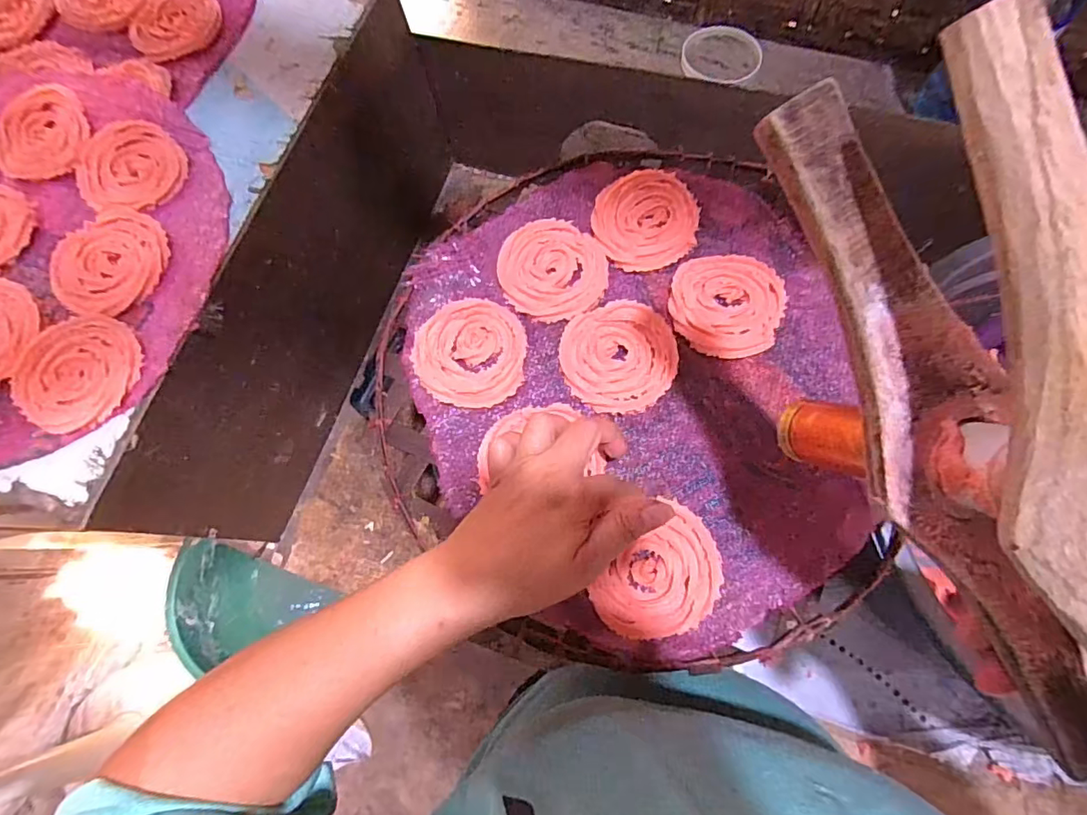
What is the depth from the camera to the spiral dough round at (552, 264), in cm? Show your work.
Edges: (495, 269), (608, 269)
Actual span across the view: about 8.7 cm
Apparent span = 608 - 495 = 113 px
Focal length: about 520 px
Depth = focal length * actual span / apparent span = 520 * 8.7 / 113 = 40.0 cm
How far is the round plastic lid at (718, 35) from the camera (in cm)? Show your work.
Edges: (679, 55), (763, 55)
Actual span across the view: about 9.4 cm
Apparent span = 763 - 679 = 84 px
Depth = focal length * actual span / apparent span = 520 * 9.4 / 84 = 58.2 cm
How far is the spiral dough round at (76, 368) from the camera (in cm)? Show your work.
Edges: (12, 376), (140, 376)
Actual span across the view: about 9.0 cm
Apparent span = 140 - 12 = 128 px
Depth = focal length * actual span / apparent span = 520 * 9.0 / 128 = 36.6 cm
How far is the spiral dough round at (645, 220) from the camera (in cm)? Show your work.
Edges: (591, 219), (699, 219)
Actual span across the view: about 8.5 cm
Apparent span = 699 - 591 = 108 px
Depth = focal length * actual span / apparent span = 520 * 8.5 / 108 = 40.9 cm
